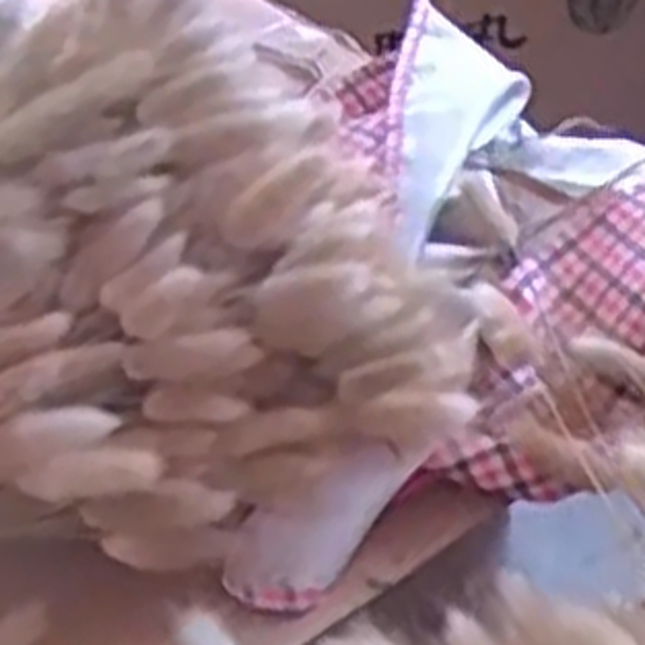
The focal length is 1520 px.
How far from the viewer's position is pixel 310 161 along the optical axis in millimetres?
504

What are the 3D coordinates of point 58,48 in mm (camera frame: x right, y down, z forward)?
(-92, -95, 532)

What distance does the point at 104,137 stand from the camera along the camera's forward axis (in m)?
0.528

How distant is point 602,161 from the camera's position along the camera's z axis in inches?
26.66

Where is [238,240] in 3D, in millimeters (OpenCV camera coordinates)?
(-28, -28, 517)

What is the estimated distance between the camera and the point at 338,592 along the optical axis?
565mm

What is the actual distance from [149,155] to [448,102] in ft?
0.714

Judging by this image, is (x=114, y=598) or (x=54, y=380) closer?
(x=54, y=380)

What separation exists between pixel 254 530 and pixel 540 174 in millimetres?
220

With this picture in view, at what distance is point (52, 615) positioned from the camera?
559mm

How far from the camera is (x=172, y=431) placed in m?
0.531

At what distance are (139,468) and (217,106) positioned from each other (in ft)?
0.423

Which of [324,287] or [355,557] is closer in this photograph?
[324,287]

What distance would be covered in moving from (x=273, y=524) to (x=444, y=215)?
15.9 cm

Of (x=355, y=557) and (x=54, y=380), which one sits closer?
(x=54, y=380)

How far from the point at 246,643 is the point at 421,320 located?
129 mm

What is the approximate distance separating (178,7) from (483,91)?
0.215m

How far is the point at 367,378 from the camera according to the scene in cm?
53.7

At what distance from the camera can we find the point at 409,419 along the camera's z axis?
55.1cm

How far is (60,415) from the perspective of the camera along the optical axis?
489mm

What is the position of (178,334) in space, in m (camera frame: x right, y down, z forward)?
(-0.048, 0.004, 0.514)
